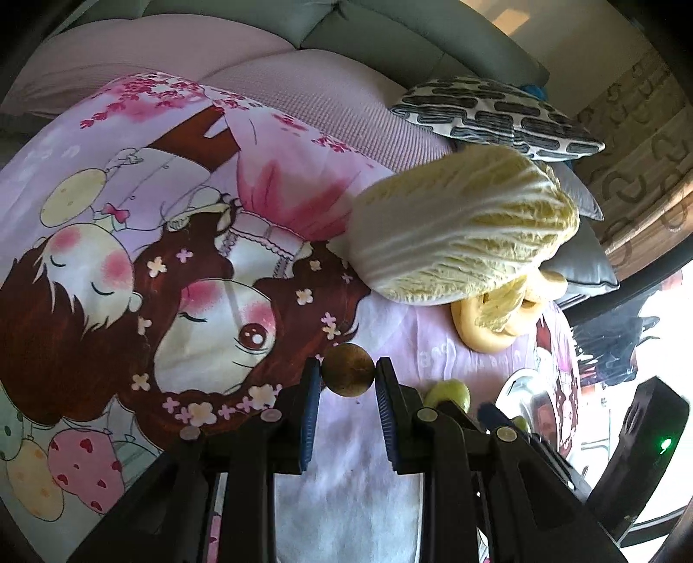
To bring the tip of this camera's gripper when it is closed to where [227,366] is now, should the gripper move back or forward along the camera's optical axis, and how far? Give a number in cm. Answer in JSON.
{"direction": "forward", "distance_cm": 2.3}

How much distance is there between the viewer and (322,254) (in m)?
0.223

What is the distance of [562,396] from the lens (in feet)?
1.181

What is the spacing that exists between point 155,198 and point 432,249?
204 millimetres

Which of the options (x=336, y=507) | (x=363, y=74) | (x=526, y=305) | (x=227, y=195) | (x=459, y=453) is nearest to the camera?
(x=459, y=453)

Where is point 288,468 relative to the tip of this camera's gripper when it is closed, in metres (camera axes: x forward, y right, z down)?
(-0.064, -0.017, 0.016)

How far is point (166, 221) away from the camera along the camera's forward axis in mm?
155

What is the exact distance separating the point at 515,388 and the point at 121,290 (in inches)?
16.03

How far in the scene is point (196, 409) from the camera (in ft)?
0.438

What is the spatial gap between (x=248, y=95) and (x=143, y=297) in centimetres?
32.7

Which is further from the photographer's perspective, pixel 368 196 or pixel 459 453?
pixel 368 196

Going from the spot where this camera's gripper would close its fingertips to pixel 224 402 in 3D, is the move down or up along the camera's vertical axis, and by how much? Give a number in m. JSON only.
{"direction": "down", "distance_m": 0.030}

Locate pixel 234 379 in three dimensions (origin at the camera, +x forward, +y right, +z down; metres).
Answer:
(0.153, -0.070, 0.052)

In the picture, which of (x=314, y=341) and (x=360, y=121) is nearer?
(x=314, y=341)

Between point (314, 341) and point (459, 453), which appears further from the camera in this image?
point (314, 341)

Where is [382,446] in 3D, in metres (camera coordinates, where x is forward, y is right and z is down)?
(0.181, 0.029, 0.114)

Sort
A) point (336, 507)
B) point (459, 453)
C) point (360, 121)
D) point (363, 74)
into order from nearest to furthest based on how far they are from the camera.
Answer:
point (459, 453)
point (336, 507)
point (360, 121)
point (363, 74)

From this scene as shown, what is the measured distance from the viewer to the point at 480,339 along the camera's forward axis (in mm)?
255

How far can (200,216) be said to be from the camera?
17.1cm

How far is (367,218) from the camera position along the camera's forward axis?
18.3 cm

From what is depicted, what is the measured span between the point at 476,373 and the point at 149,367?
301 millimetres

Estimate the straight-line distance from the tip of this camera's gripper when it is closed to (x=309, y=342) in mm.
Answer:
62

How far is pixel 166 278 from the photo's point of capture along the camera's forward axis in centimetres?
14.9

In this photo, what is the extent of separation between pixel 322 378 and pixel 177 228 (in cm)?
14.6

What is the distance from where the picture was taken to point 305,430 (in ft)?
0.251

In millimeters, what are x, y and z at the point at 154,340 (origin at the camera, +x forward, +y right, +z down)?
(135, -120, 27)

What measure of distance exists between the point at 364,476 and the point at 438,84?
0.640 metres
